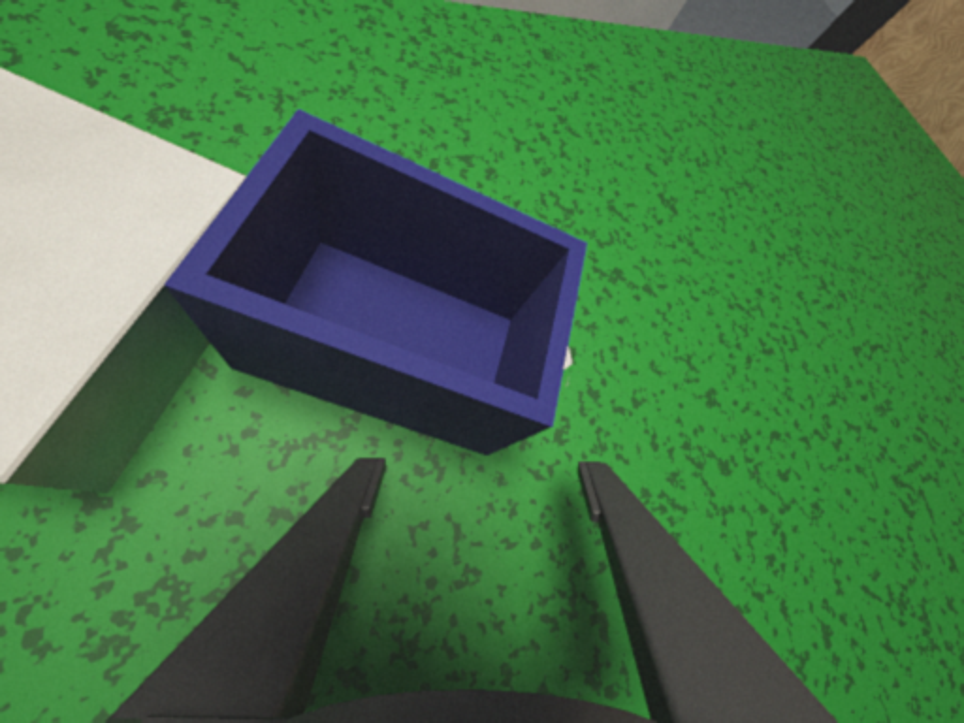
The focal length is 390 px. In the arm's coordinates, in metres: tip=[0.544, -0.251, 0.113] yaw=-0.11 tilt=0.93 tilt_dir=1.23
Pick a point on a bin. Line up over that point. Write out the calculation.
Bin: pixel (388, 283)
Spot straight below the gripper: (467, 469)
Gap right in the picture ≈ -0.036 m
Gap up in the picture ≈ 0.069 m
Picture right, in the arm's axes = (cos(yaw), sin(yaw)) = (cos(-0.11), sin(-0.11)) = (0.994, -0.110)
Picture up, in the arm's axes = (-sin(yaw), cos(yaw)) = (0.110, 0.994)
Move = gap right · picture right + gap up · picture up = -0.036 · (0.994, -0.110) + 0.069 · (0.110, 0.994) = (-0.028, 0.073) m
New position = tip + move = (0.544, -0.251) + (-0.028, 0.073) = (0.516, -0.178) m
Distance to move = √((-0.028)² + 0.073²) = 0.078 m
Lined up before moving (within 0.02 m)? 0.078 ≥ 0.02, so no
